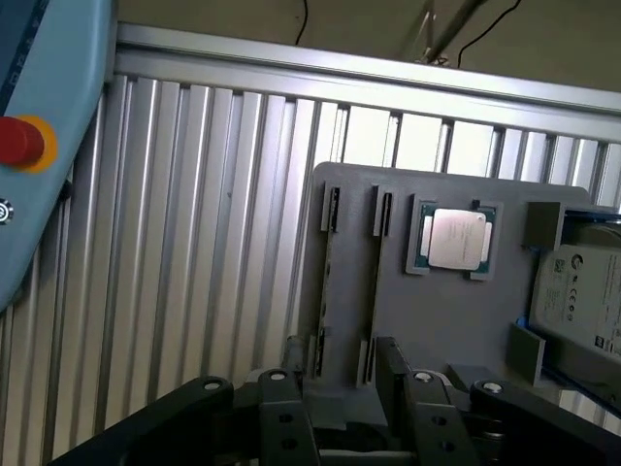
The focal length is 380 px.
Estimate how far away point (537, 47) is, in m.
1.09
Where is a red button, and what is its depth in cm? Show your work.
Pixel: (22, 145)
Endpoints: (22, 120), (22, 164)
Size in the image = 164 - 120 = 44 px
Real size ≈ 2.6 cm
Depth = focal length · real size / size in the image = 380 · 2.6 / 44 = 22.5 cm
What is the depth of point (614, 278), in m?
0.21
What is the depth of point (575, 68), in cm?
108.9
